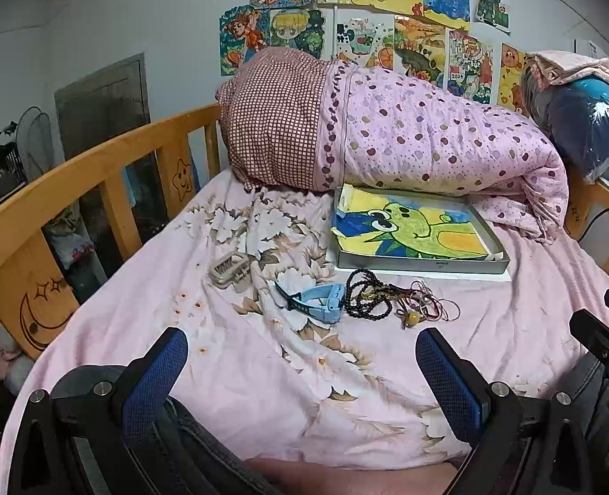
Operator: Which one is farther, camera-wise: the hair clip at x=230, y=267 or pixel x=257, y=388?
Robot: the hair clip at x=230, y=267
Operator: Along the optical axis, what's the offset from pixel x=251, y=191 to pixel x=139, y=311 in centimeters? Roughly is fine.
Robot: -34 centimetres
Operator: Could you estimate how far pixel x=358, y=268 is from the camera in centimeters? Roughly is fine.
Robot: 45 centimetres
